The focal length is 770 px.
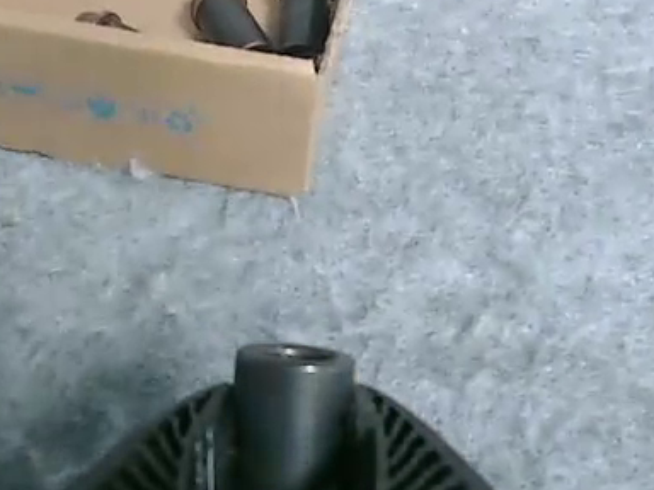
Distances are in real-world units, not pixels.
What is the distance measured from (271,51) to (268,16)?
3.8cm

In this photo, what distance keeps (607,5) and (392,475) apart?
255mm

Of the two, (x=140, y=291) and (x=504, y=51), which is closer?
(x=140, y=291)

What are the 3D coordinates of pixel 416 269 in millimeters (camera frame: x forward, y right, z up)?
(221, 26, -7)

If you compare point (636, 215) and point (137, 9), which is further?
point (137, 9)

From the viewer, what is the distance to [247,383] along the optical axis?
118 millimetres

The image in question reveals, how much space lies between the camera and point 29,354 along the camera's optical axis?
196mm

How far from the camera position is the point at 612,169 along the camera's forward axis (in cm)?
25.1

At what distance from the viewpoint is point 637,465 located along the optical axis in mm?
189

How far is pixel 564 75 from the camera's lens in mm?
278

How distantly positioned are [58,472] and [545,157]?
0.568 ft

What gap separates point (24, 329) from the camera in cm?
20.1

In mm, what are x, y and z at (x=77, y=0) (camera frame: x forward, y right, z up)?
(282, -91, 89)

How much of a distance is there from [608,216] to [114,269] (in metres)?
0.149

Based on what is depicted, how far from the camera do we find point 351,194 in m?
0.237

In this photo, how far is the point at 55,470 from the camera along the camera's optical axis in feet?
0.587

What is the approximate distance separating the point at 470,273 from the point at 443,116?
65mm

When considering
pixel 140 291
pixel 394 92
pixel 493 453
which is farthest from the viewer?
pixel 394 92

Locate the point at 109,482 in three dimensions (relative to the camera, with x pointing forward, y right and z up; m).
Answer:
(0.097, -0.028, -0.030)

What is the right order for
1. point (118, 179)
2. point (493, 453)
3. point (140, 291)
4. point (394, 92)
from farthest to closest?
point (394, 92)
point (118, 179)
point (140, 291)
point (493, 453)

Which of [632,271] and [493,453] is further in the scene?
[632,271]

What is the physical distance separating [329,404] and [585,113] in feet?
0.612

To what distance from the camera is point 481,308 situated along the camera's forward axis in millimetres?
215
